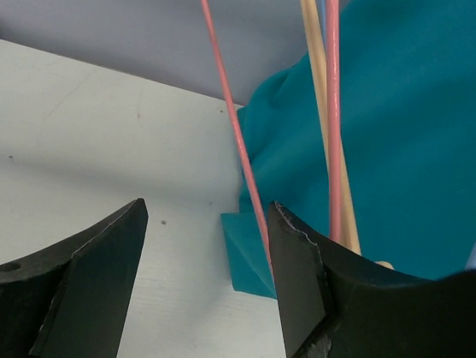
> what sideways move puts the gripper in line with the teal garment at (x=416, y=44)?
right by 16.6 centimeters
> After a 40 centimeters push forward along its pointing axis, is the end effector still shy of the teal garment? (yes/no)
no
